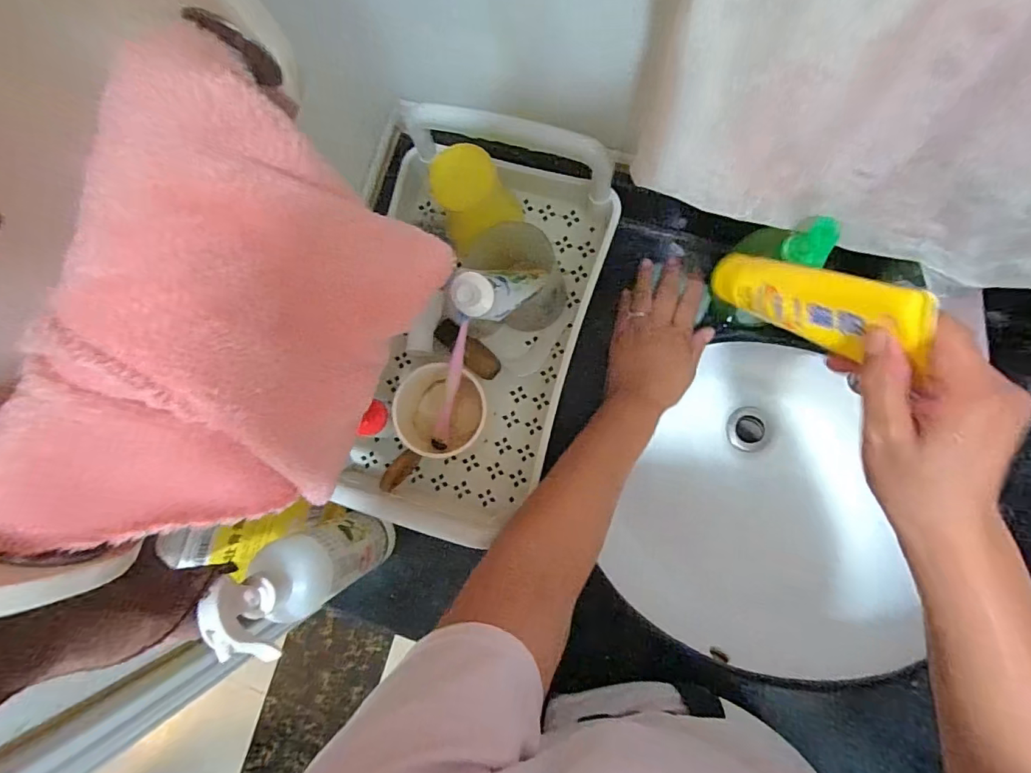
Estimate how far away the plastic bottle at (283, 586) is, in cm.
40.1
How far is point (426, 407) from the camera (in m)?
0.429
